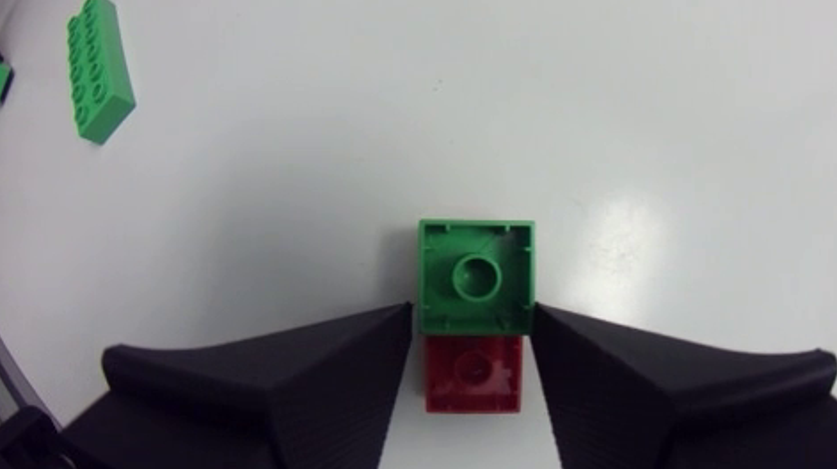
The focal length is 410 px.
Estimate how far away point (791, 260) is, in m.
0.14
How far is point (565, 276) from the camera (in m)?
0.14
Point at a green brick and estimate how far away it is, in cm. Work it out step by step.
Pixel: (475, 253)
Edges: (475, 335), (477, 221)
Apparent span = √((477 - 475)² + (335 - 221)²) = 114 px
True span ≈ 3.2 cm
Depth = focal length · true span / apparent span = 410 · 3.2 / 114 = 11.5 cm
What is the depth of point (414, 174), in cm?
14.1
